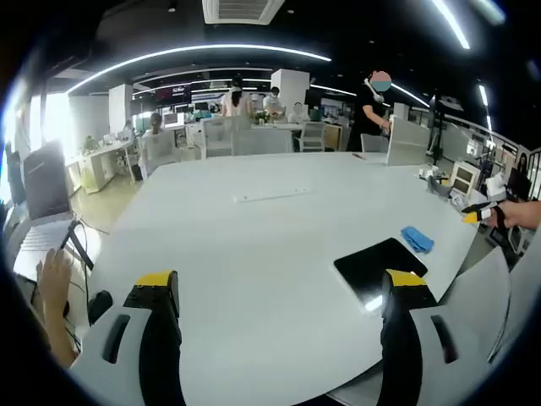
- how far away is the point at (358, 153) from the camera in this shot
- 1416 millimeters.
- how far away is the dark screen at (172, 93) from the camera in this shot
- 1992 millimeters.
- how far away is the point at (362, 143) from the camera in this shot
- 1458 millimeters.
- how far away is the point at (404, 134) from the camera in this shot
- 1061 millimeters.
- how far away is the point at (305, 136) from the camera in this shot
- 2692 millimeters.
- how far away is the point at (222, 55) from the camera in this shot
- 2988 millimeters.
